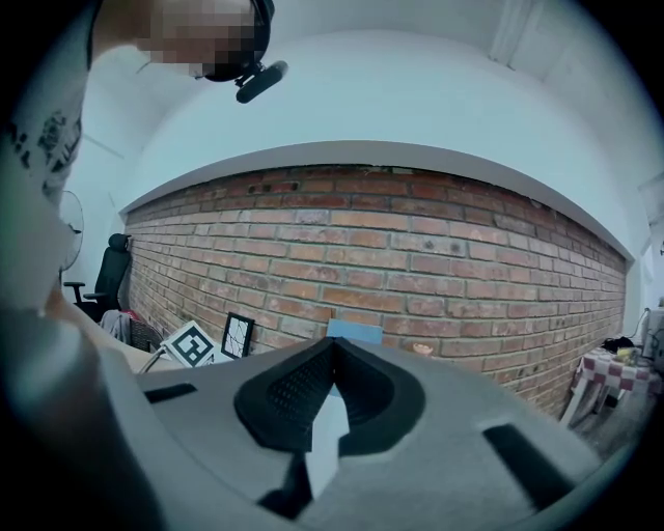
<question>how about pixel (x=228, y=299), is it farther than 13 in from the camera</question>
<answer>Yep</answer>
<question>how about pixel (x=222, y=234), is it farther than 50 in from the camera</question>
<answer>Nope</answer>
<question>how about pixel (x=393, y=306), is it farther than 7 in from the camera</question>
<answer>Yep</answer>
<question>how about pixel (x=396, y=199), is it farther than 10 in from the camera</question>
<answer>Yep</answer>
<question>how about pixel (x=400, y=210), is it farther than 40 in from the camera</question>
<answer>Nope</answer>
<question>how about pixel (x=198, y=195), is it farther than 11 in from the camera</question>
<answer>Yep</answer>
